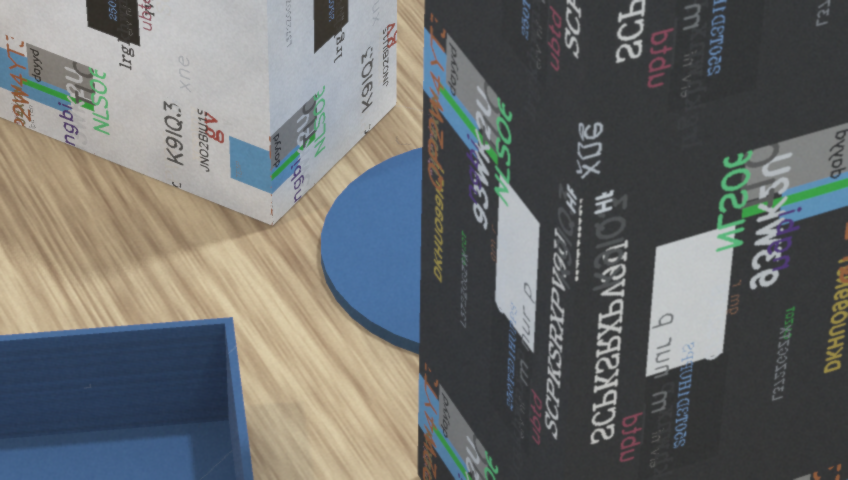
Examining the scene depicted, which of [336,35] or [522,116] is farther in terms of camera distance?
[336,35]

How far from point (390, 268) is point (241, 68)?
66 millimetres

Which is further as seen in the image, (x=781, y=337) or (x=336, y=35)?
(x=336, y=35)

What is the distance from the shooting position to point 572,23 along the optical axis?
577 mm

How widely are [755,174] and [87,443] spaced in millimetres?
208

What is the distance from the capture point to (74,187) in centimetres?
82.5

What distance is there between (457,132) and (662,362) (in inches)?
2.65

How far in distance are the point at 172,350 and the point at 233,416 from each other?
0.99 inches

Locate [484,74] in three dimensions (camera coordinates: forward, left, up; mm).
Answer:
(627, -13, 35)

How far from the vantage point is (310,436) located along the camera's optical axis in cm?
74.9

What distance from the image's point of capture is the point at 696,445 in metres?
0.659

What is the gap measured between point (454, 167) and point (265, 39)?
0.130m

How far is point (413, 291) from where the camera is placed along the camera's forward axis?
30.98 inches

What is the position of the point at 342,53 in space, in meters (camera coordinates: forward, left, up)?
(0.813, 0.022, 0.051)

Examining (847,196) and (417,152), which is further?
(417,152)

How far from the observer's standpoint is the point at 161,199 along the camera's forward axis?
2.696 ft

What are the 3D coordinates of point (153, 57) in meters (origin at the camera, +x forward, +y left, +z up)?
(0.800, 0.072, 0.049)

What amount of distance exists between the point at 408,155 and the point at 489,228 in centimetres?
18.6

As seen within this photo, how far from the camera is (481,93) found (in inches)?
24.84

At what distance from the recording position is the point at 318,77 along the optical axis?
806 millimetres

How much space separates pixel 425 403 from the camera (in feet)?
2.357
